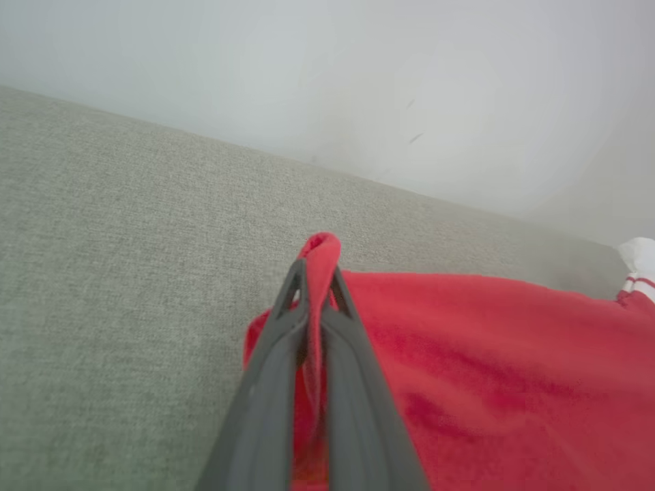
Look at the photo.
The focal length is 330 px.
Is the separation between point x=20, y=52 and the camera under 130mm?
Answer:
No
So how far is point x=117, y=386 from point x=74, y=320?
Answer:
About 31mm
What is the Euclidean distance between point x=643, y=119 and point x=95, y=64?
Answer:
About 744mm
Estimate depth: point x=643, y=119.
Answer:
About 506mm
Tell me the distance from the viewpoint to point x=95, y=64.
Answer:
About 327mm
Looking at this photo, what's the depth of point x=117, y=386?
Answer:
About 102mm
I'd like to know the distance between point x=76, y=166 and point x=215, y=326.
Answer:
About 124mm
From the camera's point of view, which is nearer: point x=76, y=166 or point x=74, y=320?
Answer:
Point x=74, y=320
